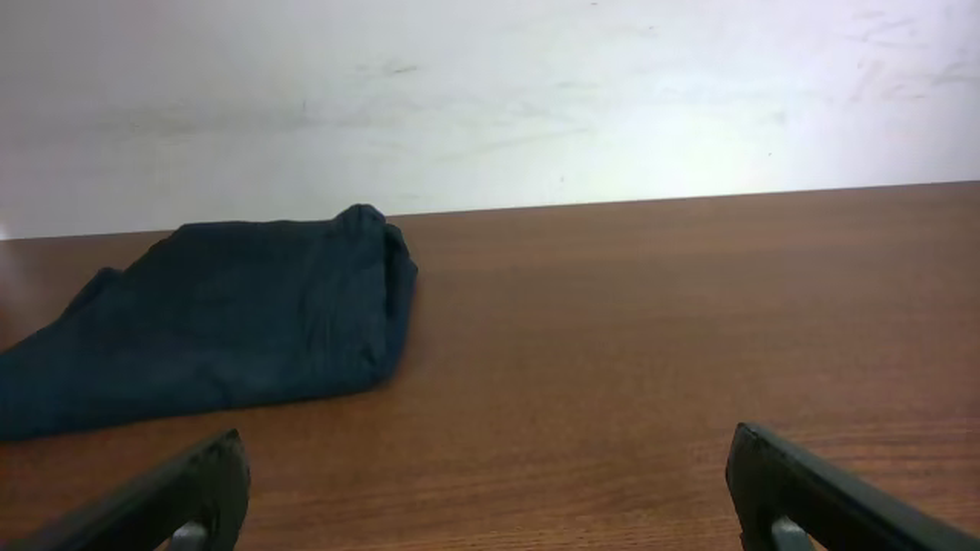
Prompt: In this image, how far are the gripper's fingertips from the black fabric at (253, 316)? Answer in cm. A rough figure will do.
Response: The black fabric at (253, 316) is 33 centimeters away.

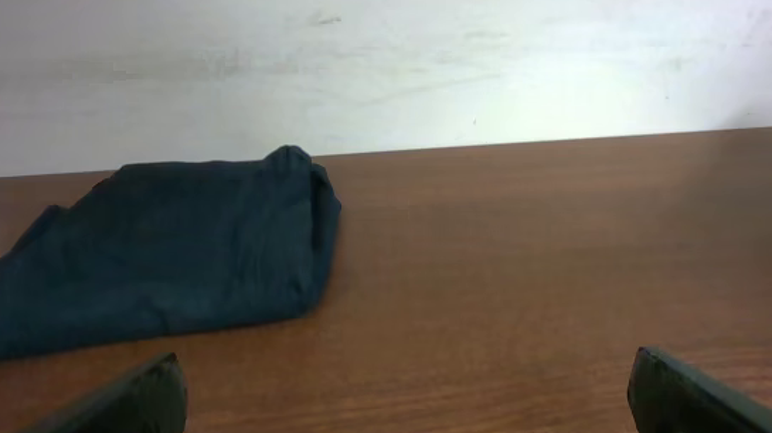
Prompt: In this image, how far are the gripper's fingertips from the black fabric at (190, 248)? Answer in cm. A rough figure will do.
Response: The black fabric at (190, 248) is 33 centimeters away.

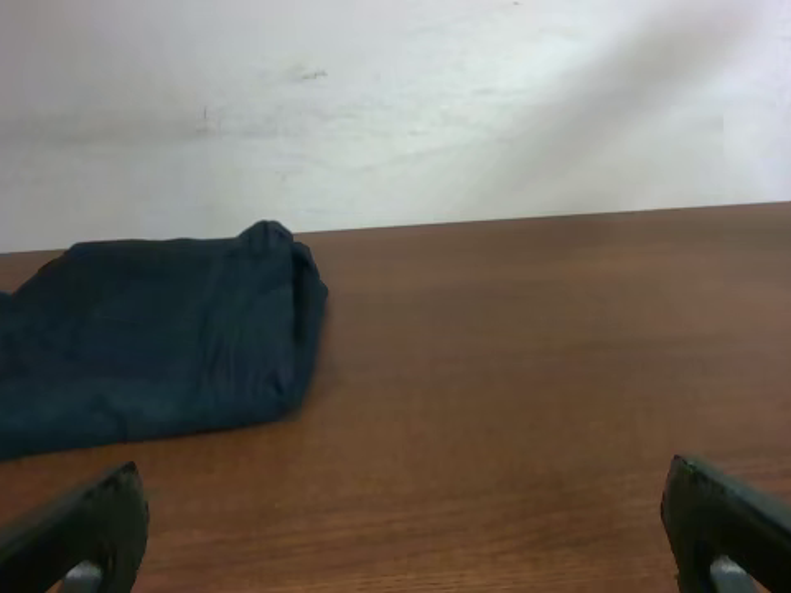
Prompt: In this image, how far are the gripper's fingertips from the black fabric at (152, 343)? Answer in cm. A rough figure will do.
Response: The black fabric at (152, 343) is 33 centimeters away.

